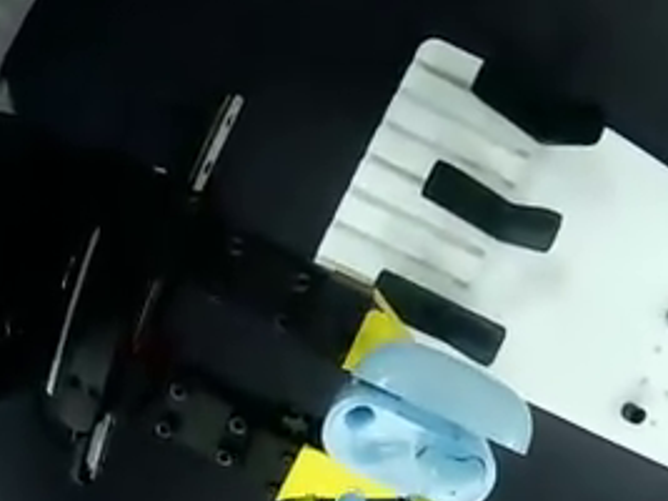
(1) Guess how far pixel (131, 384) is from the lens. [cm]
Solution: 15
(2) Along the viewing direction, how far away is the case at (416, 432), in cm?
Solution: 13
(3) Need to know if pixel (231, 354) is further from the camera than pixel (434, 3).
Solution: No.
(4) If I'm looking through this camera, how far away is pixel (223, 226), in cm?
Solution: 14
(5) How far is pixel (151, 359) from me, looking through this camera, in cm?
Solution: 15
(6) dist the case at (416, 432) to pixel (434, 3), in cm?
Solution: 25
